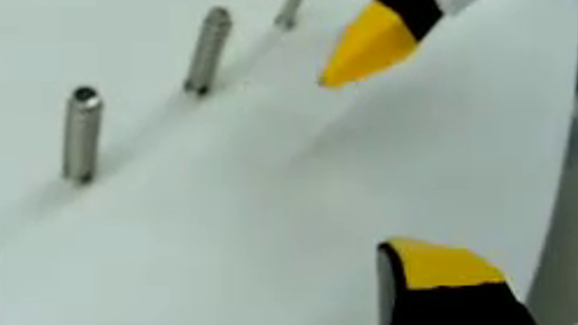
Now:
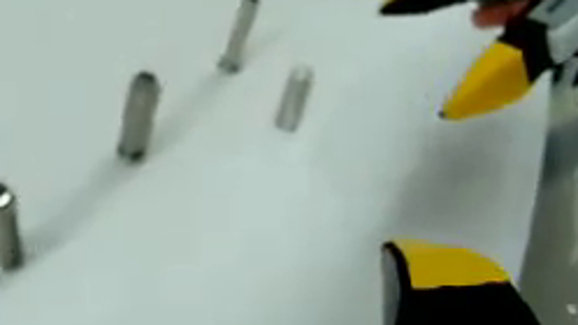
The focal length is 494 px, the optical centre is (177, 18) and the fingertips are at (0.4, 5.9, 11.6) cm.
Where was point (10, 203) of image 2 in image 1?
[97, 106]
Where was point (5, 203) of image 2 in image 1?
[93, 105]
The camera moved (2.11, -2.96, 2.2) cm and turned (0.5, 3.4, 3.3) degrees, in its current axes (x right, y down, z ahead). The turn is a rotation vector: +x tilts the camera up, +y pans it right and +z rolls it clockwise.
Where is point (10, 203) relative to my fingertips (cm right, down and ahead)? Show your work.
Same point in image 1: (97, 106)
Lens distortion: too large to triangulate
Estimated depth: about 16.9 cm
Right of the camera: about -6.3 cm
Down from the camera: about 7.0 cm
Offset = (right, down, depth) - fingertips = (-6.3, 7.0, 16.9) - (0.4, 5.9, 11.6) = (-6.7, 1.1, 5.3) cm
Between the fingers? no
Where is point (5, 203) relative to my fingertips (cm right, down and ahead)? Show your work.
Same point in image 1: (93, 105)
Lens distortion: too large to triangulate
Estimated depth: about 16.7 cm
Right of the camera: about -6.4 cm
Down from the camera: about 6.9 cm
Offset = (right, down, depth) - fingertips = (-6.4, 6.9, 16.7) - (0.4, 5.9, 11.6) = (-6.8, 1.0, 5.1) cm
Between the fingers? no
